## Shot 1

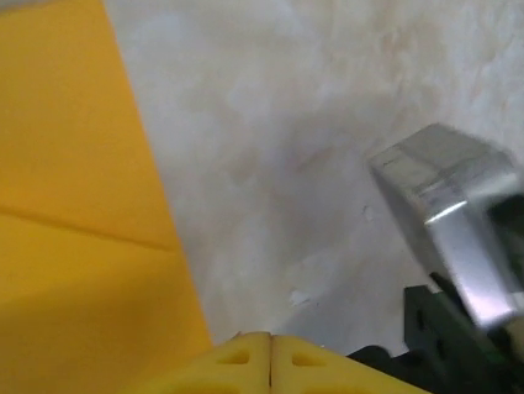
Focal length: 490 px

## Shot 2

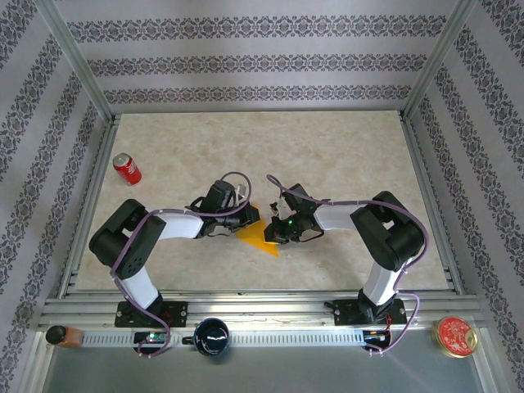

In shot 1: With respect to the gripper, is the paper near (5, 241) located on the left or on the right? Going by the photo, left.
